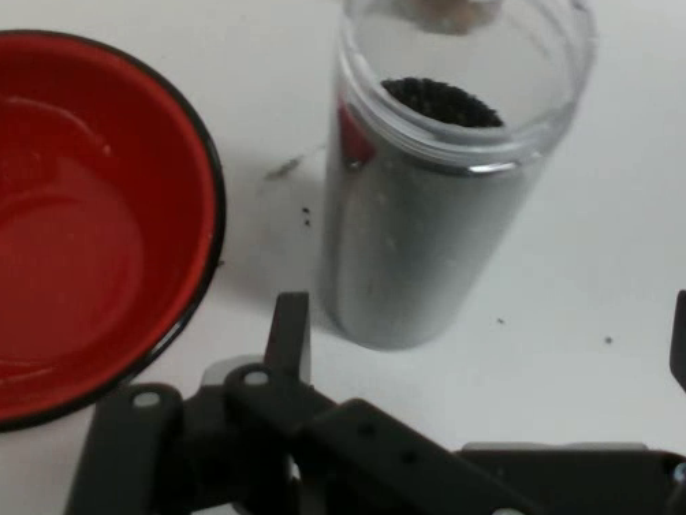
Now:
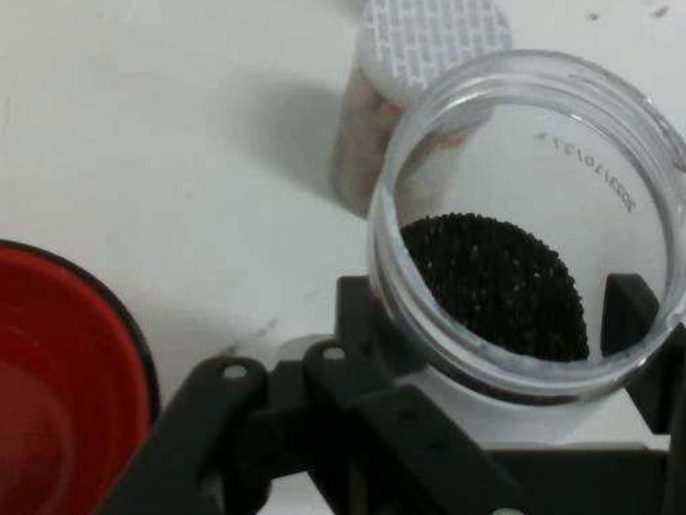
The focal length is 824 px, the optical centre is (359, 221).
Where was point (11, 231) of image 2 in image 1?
hidden
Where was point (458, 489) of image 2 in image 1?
on the gripper
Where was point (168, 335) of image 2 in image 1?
[230, 153]
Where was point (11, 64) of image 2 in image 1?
out of view
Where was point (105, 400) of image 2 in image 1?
[170, 200]
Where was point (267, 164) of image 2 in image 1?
out of view
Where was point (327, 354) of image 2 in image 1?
on the gripper
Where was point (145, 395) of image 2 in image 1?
[209, 180]
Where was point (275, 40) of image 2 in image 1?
out of view
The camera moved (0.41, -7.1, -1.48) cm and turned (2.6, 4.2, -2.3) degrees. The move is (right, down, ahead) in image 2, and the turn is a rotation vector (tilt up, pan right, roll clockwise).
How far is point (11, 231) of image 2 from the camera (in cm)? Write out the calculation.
Same point in image 1: hidden, so can't triangulate
Estimated depth ≈ 40.3 cm
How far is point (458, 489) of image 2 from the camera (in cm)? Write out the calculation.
Same point in image 1: it moves with the camera, so can't triangulate
Estimated depth ≈ 9.9 cm
